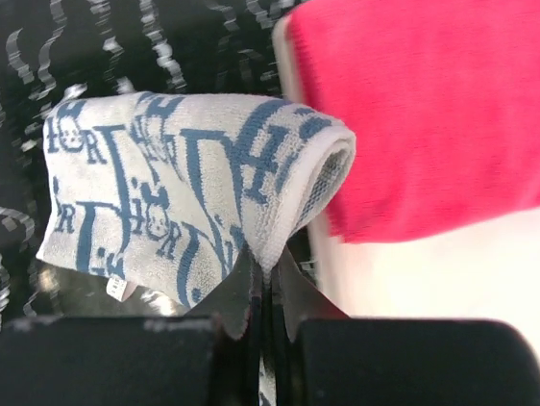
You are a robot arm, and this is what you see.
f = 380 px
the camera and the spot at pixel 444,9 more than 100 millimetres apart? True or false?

True.

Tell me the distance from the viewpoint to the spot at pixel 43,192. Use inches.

11.7 inches.

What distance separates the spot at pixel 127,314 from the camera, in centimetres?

30.3 centimetres.

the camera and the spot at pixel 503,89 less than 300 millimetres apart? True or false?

True.

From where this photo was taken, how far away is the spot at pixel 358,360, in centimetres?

3.2 centimetres.

